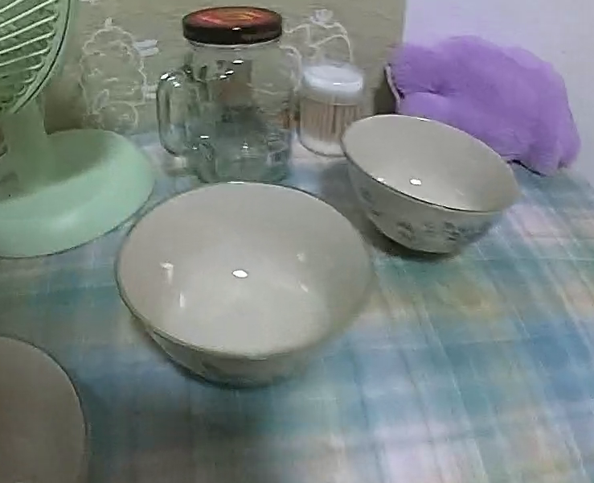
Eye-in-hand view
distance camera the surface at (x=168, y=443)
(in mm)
229
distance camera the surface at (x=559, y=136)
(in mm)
470
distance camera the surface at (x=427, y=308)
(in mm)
320
